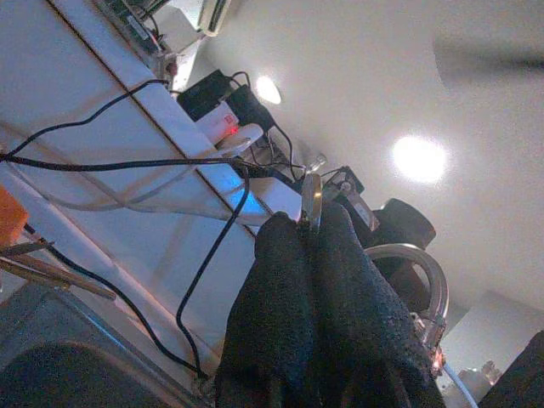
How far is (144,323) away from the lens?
1.477 ft

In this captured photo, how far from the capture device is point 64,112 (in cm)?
39.7

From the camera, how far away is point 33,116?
386 millimetres

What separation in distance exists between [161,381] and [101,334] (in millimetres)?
98

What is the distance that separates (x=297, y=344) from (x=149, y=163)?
0.348 metres

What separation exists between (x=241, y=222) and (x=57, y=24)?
31.8cm

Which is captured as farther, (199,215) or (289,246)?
(199,215)

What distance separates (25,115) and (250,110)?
0.923ft

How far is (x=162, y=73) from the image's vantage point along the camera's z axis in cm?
41.0

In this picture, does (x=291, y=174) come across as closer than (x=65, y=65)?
No

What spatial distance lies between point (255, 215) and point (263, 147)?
15.4 centimetres

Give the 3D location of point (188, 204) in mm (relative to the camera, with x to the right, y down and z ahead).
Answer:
(-115, -1, 463)

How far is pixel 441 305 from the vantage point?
1.040ft

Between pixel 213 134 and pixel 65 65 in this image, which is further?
pixel 213 134

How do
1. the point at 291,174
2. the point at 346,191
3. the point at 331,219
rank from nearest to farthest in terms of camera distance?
the point at 331,219, the point at 291,174, the point at 346,191

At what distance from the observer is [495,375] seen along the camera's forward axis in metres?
0.583

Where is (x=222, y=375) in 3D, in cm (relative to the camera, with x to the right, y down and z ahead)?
(-0.9, 3.0, 6.0)

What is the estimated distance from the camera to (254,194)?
472mm

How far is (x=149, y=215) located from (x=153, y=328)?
0.508 feet

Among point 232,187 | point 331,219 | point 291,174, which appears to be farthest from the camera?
point 291,174

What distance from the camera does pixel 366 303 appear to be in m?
0.062

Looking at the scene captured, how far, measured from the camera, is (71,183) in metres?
0.415

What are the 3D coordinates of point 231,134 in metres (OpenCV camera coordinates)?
(-0.059, -0.101, 0.488)
